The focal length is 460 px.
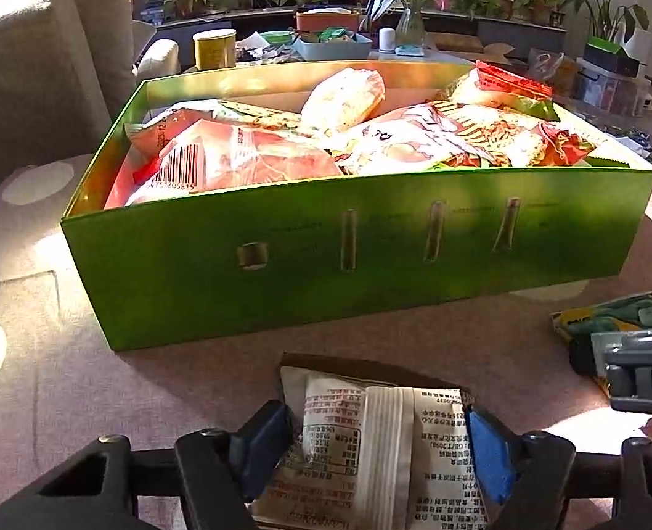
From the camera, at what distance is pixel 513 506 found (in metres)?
0.07

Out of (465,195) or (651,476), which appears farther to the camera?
(465,195)

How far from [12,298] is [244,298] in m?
0.15

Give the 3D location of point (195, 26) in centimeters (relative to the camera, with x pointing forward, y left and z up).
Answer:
(201.2, 66.6, 118.0)

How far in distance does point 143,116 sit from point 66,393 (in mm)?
205

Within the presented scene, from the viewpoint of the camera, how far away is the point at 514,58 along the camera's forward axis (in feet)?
7.84

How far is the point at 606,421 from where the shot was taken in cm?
15.6

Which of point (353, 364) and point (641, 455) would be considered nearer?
point (641, 455)

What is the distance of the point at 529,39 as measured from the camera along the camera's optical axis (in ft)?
7.78

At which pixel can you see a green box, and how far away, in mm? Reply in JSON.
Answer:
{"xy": [359, 255], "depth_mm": 188}

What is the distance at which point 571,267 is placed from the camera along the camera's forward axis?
21.9cm

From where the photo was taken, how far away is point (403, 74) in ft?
1.14

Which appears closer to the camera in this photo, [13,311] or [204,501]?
[204,501]

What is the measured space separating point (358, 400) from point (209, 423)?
63mm

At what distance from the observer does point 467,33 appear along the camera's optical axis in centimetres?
232.2

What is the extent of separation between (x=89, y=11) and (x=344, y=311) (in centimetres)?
49.7

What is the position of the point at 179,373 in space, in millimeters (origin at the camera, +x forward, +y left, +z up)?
(183, 62, -44)

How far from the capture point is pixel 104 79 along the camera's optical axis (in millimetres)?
521
